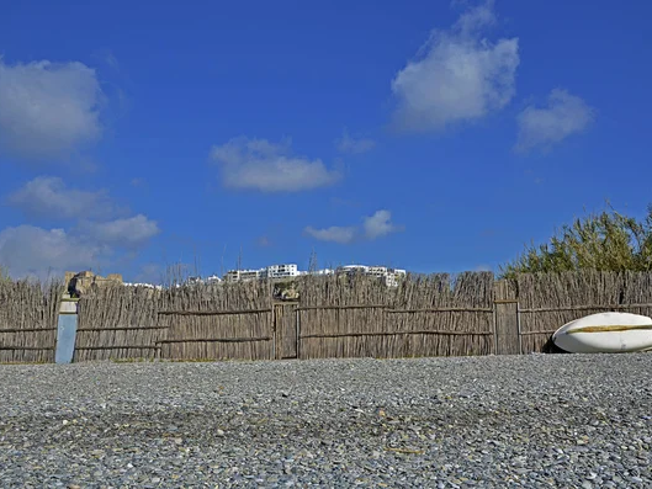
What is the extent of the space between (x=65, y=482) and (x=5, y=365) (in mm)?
9237

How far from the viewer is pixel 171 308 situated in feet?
40.1

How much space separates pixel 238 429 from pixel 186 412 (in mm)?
871

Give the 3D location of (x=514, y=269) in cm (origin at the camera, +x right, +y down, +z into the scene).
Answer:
(477, 62, 1751)

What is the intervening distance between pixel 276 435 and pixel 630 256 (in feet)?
36.5

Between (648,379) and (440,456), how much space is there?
4354mm

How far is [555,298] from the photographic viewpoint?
12.1 metres

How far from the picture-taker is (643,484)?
12.1 feet

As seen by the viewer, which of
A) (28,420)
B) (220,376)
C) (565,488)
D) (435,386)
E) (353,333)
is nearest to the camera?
(565,488)

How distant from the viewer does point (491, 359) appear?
10680mm

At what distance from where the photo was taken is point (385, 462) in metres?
4.17

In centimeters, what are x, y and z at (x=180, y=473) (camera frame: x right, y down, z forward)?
(-83, 131, 400)

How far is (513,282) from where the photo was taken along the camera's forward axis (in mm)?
12149

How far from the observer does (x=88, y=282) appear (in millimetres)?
13236

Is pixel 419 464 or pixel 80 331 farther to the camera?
pixel 80 331

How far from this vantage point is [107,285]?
41.6ft

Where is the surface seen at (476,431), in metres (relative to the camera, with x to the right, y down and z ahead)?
(1.09, 1.36, 5.02)

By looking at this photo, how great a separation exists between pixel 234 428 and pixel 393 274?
24.5ft

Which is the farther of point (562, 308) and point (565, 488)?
point (562, 308)

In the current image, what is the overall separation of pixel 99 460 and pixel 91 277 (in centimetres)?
985

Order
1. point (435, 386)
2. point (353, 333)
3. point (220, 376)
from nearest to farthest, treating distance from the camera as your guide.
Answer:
1. point (435, 386)
2. point (220, 376)
3. point (353, 333)

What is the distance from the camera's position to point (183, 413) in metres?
5.87

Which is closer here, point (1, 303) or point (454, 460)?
point (454, 460)
